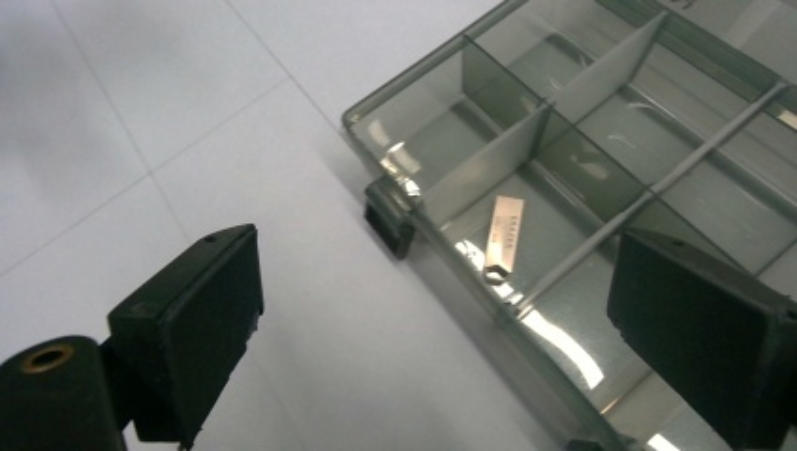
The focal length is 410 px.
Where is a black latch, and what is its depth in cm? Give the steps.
Position in the image: (390, 217)
Edge pixels: (368, 185), (411, 240)
Size in pixels = √((411 - 368)² + (240 - 185)²) = 70 px
Physical size ≈ 2.7 cm
Distance from the camera = focal length · physical size / size in pixels = 410 · 2.7 / 70 = 15.8 cm
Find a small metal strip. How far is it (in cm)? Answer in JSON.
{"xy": [504, 233], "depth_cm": 17.4}
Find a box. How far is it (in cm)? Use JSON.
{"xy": [602, 179], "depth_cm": 15.5}
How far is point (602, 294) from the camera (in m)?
0.16
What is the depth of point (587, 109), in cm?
18.9
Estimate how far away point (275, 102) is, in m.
0.22
